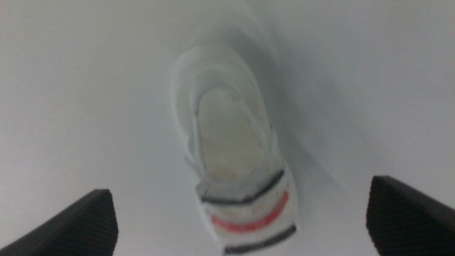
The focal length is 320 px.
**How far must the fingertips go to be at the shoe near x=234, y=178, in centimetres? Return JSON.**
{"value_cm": 7}

